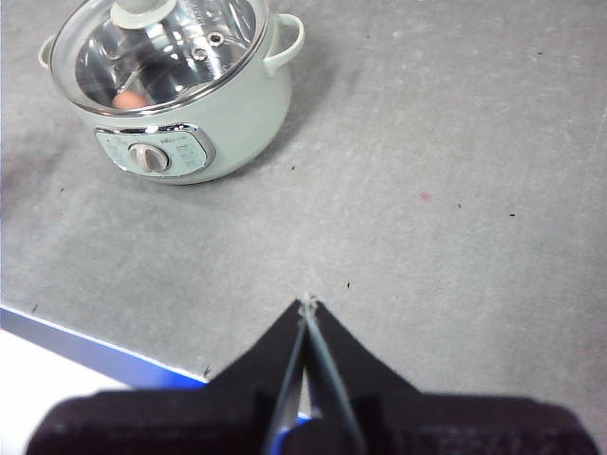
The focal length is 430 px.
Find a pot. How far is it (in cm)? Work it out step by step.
Pixel: (189, 123)
Opposite edges: (62, 92), (291, 92)
Apparent size = 291 − 62 = 229 px
Real size ≈ 24.0 cm
Distance = focal length × real size ÷ apparent size = 430 × 24.0 ÷ 229 = 45.1 cm
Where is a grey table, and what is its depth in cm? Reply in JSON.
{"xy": [427, 189], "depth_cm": 47.2}
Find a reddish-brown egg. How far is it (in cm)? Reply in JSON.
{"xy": [131, 99], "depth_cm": 50.5}
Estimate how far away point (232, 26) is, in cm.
50.5
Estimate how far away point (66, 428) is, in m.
0.051
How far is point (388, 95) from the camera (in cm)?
54.4
